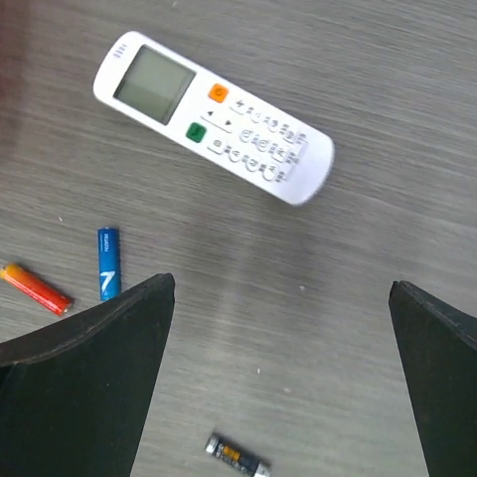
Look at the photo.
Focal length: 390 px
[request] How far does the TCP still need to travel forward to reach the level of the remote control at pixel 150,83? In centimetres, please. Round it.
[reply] 13
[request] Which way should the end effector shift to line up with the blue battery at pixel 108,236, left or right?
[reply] left
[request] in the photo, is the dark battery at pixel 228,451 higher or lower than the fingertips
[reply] lower
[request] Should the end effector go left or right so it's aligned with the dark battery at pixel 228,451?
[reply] left
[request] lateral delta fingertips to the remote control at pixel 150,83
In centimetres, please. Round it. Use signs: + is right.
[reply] -8
